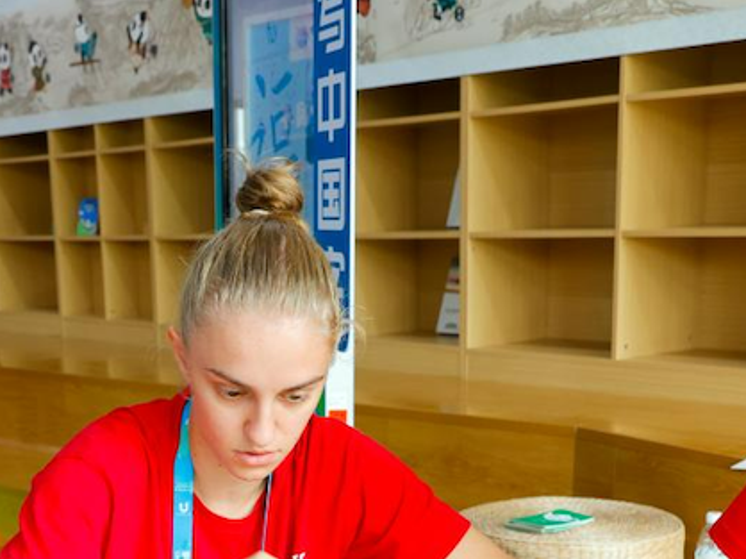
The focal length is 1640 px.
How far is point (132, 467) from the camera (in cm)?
187.5
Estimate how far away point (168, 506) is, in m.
1.901
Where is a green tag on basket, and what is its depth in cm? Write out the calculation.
Location: (550, 522)
Opposite edges: (505, 525), (593, 518)
Span in the image = √((593 - 505)² + (525 - 518)²) = 88 px
Actual span ≈ 14.6 cm
Distance = focal length · actual span / span in the image = 1640 · 14.6 / 88 = 272.1 cm
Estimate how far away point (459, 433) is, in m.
3.695
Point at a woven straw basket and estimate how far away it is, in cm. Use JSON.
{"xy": [593, 556], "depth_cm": 259.4}
